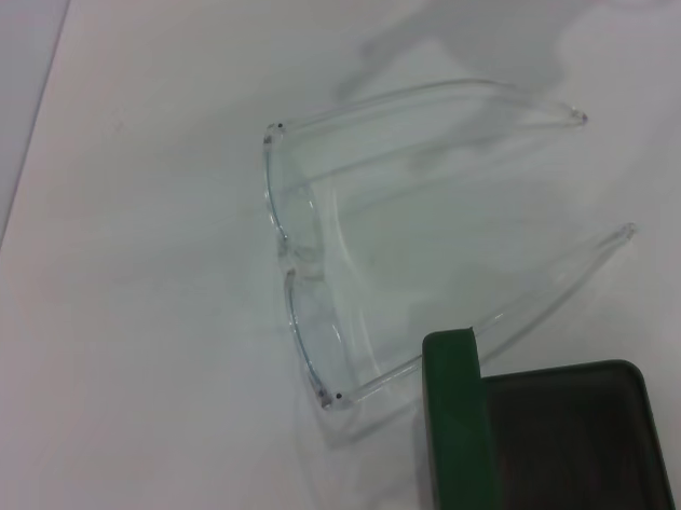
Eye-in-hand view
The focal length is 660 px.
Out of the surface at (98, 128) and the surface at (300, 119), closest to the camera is the surface at (300, 119).
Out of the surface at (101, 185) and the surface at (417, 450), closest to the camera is the surface at (417, 450).
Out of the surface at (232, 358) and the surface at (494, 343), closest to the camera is the surface at (494, 343).
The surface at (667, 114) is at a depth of 29 cm.
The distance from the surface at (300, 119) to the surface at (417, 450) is 20 cm.
